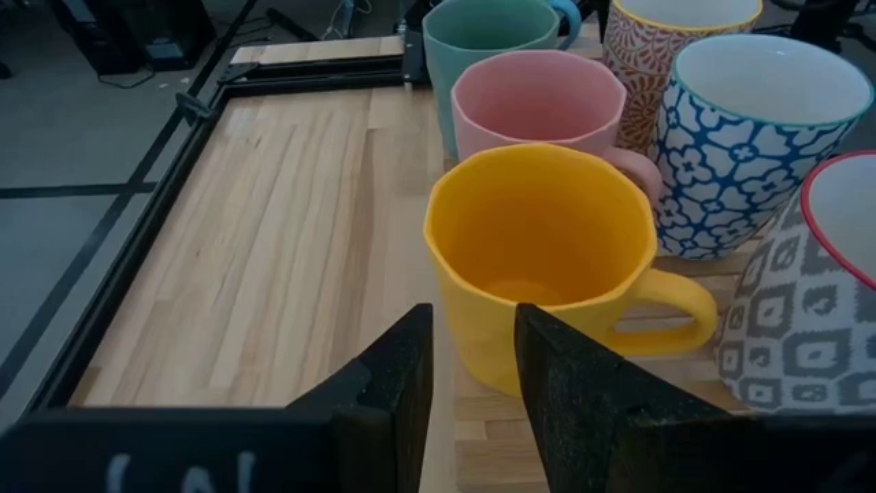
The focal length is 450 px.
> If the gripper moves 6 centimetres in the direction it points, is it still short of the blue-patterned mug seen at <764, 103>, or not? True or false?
True.
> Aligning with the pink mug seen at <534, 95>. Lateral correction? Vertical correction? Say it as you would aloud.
Right by four centimetres; up by five centimetres.
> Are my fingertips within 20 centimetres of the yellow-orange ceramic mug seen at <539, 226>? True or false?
True.
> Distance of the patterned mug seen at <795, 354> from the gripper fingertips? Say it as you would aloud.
Fourteen centimetres.
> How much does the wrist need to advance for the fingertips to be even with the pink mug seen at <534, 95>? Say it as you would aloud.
Eighteen centimetres.
